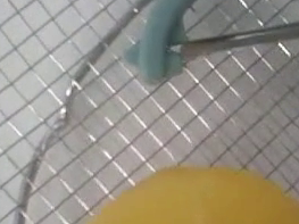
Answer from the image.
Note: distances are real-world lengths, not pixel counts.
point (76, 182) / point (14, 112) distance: 2.4 centimeters
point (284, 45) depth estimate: 15.8 centimeters
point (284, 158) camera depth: 15.1 centimeters
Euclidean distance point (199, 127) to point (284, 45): 3.4 centimeters
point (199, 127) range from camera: 15.2 centimeters
